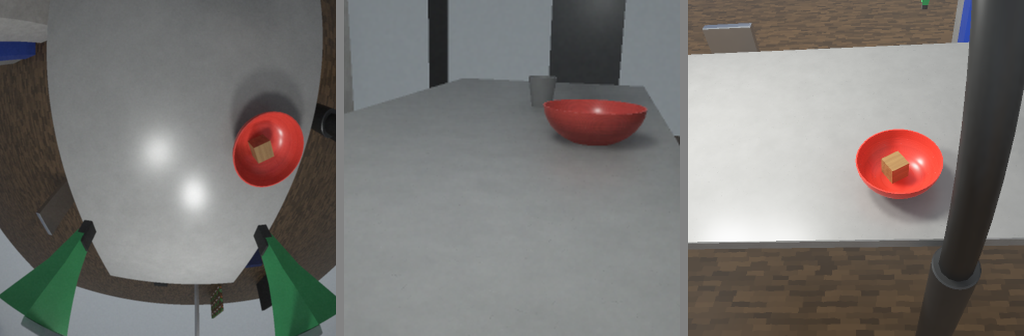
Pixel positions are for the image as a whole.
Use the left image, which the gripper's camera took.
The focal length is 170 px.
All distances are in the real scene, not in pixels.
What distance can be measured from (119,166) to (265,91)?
1.385 feet

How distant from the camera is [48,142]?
4.494 ft

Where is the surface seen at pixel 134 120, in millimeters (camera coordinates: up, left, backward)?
(112, 80, -394)

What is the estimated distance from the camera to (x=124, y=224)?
22.89 inches

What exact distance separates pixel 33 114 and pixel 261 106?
5.840 feet

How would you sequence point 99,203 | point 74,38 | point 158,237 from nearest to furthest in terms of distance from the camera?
point 74,38 → point 99,203 → point 158,237

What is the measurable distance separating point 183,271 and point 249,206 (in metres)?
0.490

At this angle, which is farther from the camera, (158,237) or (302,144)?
(158,237)

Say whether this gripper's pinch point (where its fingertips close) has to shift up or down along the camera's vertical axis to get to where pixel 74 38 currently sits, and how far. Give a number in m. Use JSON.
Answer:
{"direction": "up", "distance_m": 0.354}

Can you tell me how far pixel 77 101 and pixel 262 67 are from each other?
0.456m

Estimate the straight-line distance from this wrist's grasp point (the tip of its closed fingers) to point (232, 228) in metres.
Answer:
0.536

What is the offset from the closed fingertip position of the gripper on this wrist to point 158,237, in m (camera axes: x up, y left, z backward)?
(-0.220, 0.039, -0.502)

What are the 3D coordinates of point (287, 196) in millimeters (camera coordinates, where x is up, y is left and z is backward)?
(-297, -1246, -1470)

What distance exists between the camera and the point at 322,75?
85.7cm

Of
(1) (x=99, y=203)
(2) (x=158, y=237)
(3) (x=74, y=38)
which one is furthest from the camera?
(2) (x=158, y=237)

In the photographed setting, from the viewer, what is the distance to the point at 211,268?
2.316ft

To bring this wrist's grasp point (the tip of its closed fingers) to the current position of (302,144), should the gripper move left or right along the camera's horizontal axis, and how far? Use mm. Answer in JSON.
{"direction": "right", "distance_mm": 314}

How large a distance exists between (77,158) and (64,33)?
0.356 m

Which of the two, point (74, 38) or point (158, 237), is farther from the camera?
point (158, 237)

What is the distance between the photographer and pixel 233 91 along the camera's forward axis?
340mm

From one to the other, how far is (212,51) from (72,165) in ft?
1.603

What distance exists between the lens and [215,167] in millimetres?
440

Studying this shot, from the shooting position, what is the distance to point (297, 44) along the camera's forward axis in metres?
0.252

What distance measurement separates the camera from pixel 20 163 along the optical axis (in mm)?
1533

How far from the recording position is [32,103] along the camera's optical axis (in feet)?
3.867

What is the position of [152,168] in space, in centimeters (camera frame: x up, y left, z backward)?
(-0.1, 4.1, -45.5)

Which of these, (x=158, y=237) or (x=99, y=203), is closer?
(x=99, y=203)
